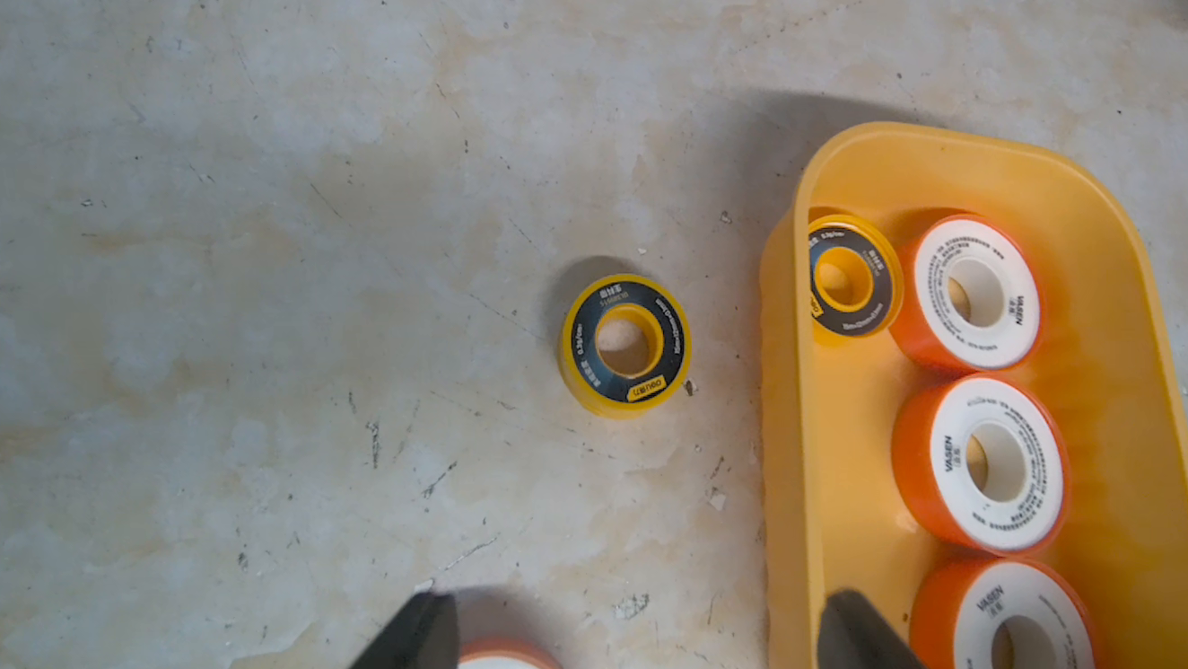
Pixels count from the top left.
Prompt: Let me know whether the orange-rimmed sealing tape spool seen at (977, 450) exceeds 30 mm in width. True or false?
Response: True

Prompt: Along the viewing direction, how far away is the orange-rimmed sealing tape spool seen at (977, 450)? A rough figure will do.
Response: 268 mm

